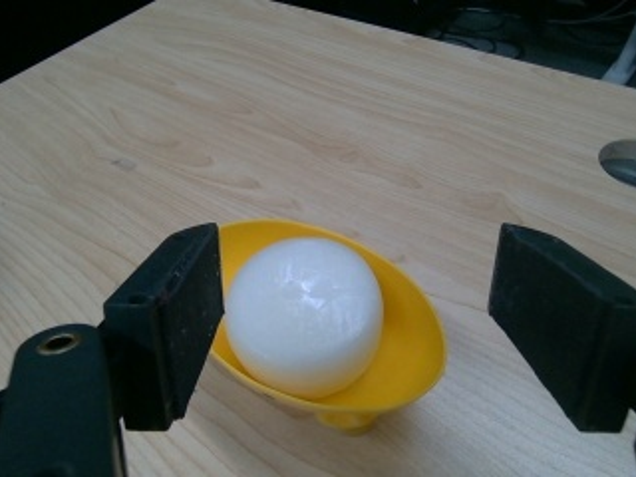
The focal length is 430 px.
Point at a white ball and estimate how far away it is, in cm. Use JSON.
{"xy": [305, 303], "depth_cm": 16.9}
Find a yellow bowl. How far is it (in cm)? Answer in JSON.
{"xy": [402, 374], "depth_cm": 17.4}
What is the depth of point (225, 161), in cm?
33.0
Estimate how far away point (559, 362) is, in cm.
7.8
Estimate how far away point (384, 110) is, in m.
0.35
